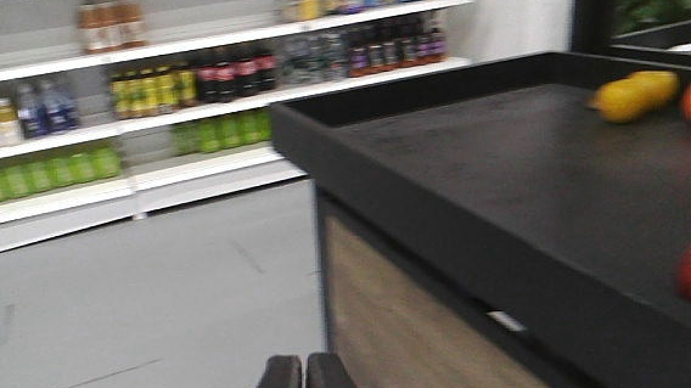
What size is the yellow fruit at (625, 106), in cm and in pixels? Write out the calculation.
Actual size ≈ 7.7 cm
Endpoints: (613, 81), (632, 120)
Size in the image = √((632 - 613)² + (120 - 81)²) = 43 px
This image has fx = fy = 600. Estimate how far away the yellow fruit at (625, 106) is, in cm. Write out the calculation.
Depth = focal length · actual size / size in the image = 600 · 7.7 / 43 = 107.4 cm
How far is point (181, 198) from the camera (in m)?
2.884
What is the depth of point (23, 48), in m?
2.798
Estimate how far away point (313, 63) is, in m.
3.113
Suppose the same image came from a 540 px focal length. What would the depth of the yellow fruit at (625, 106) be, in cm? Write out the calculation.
Depth = focal length · actual size / size in the image = 540 · 7.7 / 43 = 96.7 cm
